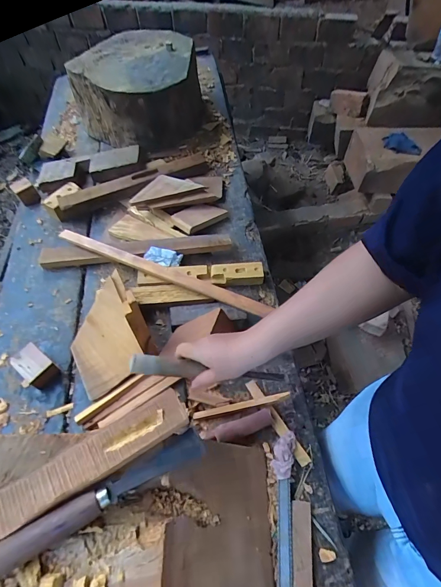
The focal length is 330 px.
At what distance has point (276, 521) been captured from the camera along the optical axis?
0.52 m

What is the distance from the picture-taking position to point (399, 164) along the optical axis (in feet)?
4.45

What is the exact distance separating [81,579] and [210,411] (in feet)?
0.96

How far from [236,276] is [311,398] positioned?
69.6cm

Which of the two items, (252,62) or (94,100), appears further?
(252,62)

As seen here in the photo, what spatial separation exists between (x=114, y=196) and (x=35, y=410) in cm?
55.2

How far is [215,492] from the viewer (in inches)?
18.57

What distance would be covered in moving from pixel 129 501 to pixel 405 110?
66.88 inches

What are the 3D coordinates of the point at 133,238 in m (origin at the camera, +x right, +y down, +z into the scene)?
(-0.220, -0.138, 0.838)

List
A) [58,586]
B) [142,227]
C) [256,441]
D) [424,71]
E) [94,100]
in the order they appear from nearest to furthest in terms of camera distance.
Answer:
1. [58,586]
2. [256,441]
3. [142,227]
4. [94,100]
5. [424,71]

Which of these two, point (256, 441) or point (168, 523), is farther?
point (256, 441)

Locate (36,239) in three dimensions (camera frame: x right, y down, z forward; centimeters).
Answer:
(-47.9, -14.1, 86.7)

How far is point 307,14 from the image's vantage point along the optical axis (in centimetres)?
136.1

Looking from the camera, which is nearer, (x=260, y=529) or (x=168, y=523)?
(x=168, y=523)

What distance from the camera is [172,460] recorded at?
1.427ft

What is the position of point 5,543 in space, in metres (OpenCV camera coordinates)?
(-0.238, 0.277, 0.368)

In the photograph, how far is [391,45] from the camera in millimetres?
1377

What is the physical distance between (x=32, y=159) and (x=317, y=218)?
3.702ft

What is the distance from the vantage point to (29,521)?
0.38 meters

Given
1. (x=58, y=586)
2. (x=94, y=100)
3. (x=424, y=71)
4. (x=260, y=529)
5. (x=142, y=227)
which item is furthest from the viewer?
(x=424, y=71)

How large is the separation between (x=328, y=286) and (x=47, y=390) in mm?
564

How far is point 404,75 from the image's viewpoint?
4.460 feet

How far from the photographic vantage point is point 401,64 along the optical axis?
1362 millimetres
